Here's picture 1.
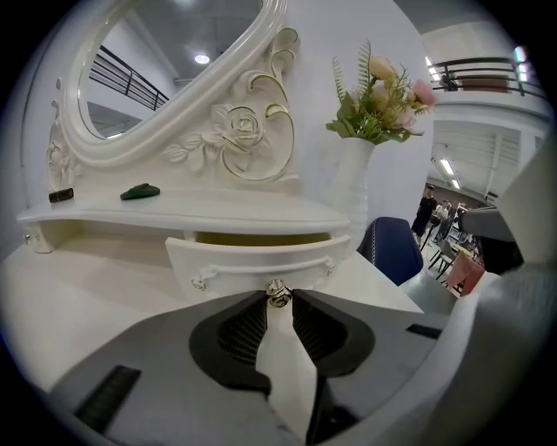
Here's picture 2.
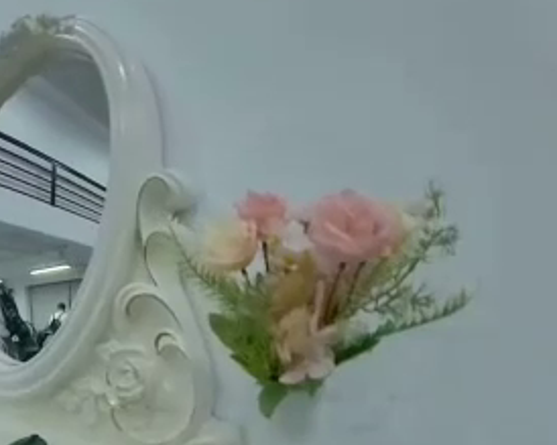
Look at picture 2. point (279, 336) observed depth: 0.17 m
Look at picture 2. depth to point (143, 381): 0.27 m
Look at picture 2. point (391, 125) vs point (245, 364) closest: Point (245, 364)
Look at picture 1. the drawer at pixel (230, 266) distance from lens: 0.10 m
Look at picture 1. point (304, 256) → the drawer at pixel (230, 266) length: 0.06 m
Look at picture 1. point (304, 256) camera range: 0.11 m
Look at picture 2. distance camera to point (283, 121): 0.39 m
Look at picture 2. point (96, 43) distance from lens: 0.41 m
